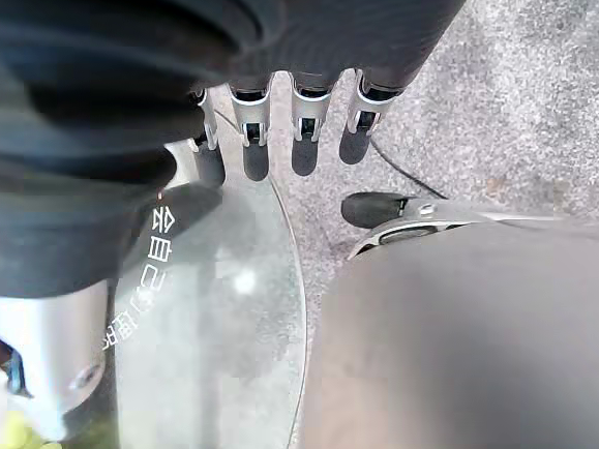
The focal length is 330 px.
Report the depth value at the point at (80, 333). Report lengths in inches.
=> about 2.3 in
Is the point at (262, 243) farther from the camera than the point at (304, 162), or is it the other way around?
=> the point at (262, 243)
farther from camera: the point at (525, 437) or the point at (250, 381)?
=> the point at (250, 381)
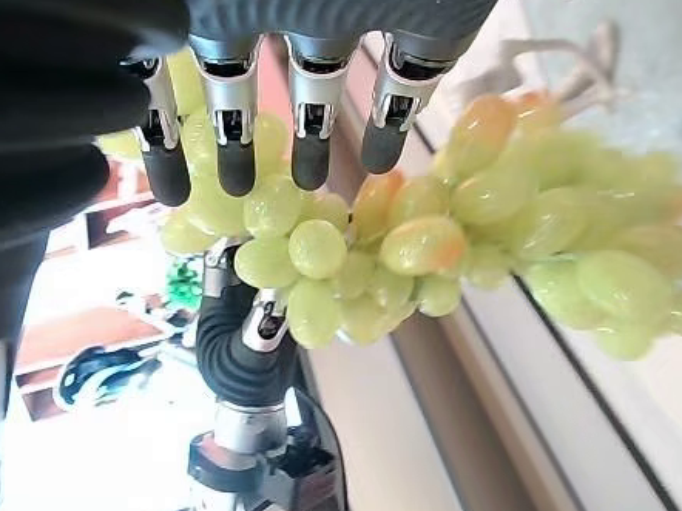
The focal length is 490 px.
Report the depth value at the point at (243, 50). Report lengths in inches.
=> about 3.7 in
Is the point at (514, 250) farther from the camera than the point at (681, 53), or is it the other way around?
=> the point at (681, 53)
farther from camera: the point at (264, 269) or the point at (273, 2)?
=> the point at (264, 269)
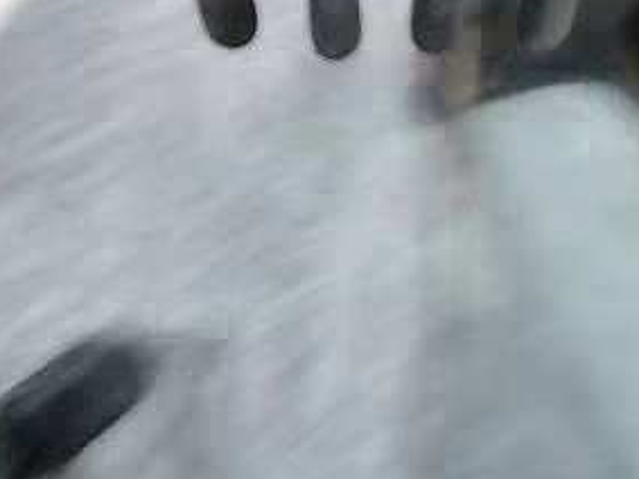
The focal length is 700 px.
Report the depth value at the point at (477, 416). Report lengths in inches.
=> about 25.6 in
